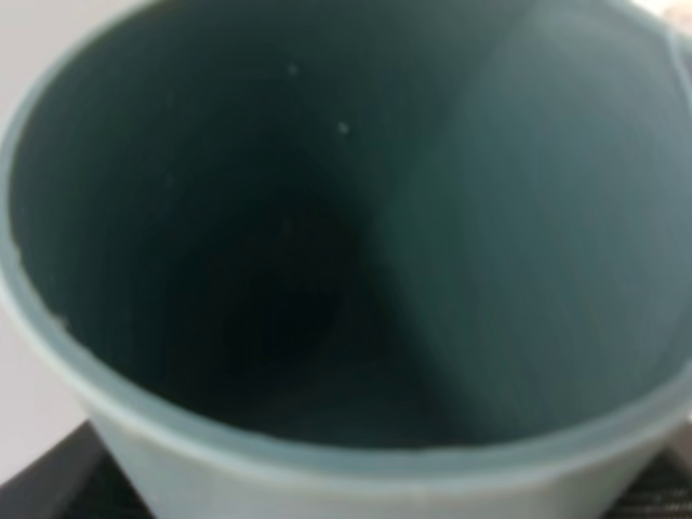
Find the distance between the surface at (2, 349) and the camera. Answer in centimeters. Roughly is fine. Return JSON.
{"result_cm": 22}
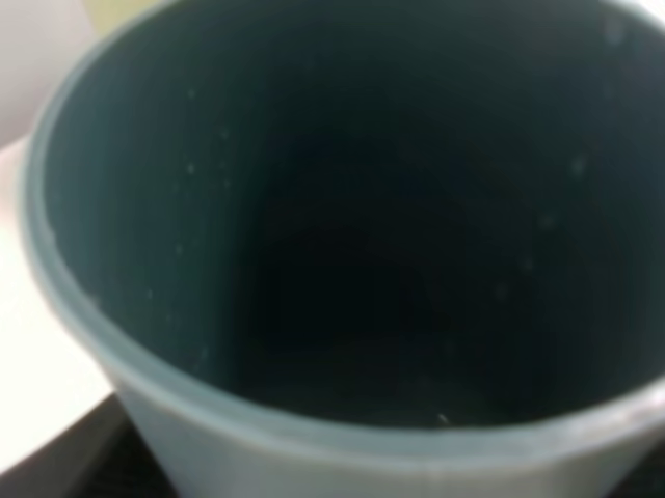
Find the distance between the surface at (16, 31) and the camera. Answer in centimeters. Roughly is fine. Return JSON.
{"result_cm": 40}
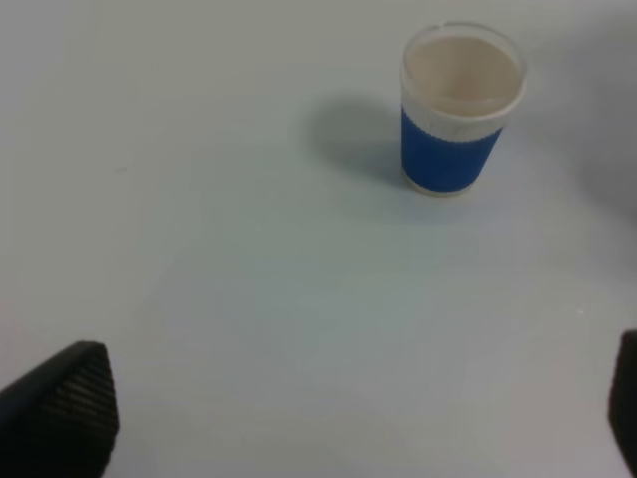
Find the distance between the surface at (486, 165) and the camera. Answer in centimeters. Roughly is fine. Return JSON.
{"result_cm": 43}
